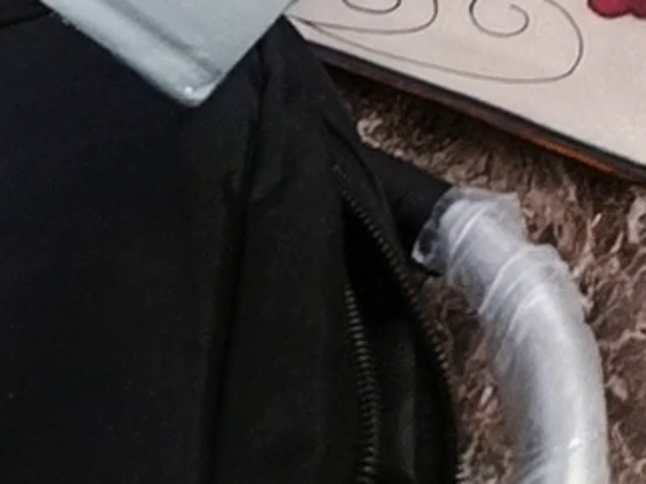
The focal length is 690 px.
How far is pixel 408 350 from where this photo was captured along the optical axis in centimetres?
10.9

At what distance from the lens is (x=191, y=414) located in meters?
0.097

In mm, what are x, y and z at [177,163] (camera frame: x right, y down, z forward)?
(-27, -15, 128)

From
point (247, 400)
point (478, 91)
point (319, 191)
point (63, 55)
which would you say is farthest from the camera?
point (478, 91)

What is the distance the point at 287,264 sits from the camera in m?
0.109

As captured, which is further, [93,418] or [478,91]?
[478,91]

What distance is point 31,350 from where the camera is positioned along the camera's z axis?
113 mm

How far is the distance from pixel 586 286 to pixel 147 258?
0.112 meters

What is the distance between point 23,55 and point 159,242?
8.3 centimetres

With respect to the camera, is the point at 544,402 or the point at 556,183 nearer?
the point at 544,402

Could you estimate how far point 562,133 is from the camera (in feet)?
0.564

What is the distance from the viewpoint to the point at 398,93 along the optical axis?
0.682ft

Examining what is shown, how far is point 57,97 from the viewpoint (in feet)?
0.490

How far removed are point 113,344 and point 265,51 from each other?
0.235ft

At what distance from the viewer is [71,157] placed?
137mm

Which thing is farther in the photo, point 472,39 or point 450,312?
point 472,39

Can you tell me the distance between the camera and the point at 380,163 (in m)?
0.146

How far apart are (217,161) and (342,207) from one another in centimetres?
2.4

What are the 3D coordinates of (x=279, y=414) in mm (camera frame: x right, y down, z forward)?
(-6, 24, 95)

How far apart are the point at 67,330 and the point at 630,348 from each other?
0.427 feet

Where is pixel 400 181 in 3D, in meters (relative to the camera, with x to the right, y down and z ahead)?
(0.016, -0.012, 0.141)

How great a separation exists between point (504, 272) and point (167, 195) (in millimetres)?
62

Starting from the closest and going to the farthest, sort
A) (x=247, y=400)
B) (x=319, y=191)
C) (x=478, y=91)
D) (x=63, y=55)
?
(x=247, y=400), (x=319, y=191), (x=63, y=55), (x=478, y=91)
